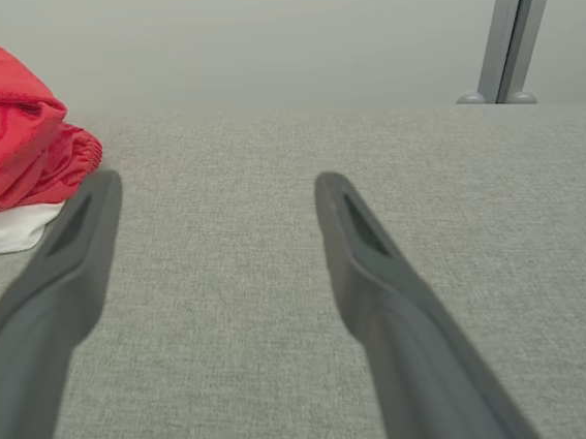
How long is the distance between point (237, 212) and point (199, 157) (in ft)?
0.247

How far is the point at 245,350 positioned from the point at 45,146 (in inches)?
6.63

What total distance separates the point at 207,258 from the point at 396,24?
1.713ft

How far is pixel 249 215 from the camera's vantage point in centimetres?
31.1

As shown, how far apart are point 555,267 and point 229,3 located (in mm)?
544

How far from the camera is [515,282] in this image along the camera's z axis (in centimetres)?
26.7

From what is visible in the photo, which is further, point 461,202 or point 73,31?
point 73,31

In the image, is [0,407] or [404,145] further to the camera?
[404,145]

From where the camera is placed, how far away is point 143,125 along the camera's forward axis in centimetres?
41.4

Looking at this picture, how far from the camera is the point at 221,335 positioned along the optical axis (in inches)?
9.56

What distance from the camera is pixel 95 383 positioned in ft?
0.733

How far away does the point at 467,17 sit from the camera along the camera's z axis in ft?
2.197

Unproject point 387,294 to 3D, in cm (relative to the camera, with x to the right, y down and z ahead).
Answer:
(1.3, 1.1, 7.8)

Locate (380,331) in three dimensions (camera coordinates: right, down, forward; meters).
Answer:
(0.012, 0.016, 0.077)

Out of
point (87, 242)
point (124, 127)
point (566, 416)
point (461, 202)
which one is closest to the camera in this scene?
point (87, 242)

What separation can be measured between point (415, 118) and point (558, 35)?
415 mm

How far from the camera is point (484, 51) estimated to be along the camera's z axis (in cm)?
70.2

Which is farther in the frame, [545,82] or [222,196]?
[545,82]

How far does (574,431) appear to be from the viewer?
0.212 m

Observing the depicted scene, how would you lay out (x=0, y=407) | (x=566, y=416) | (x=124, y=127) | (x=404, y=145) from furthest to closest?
(x=124, y=127) > (x=404, y=145) > (x=566, y=416) > (x=0, y=407)

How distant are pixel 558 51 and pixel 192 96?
1.710 ft

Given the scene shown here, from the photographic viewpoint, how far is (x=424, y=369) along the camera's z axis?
0.224 feet

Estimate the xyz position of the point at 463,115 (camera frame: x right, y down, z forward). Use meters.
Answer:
(0.137, -0.084, 0.417)
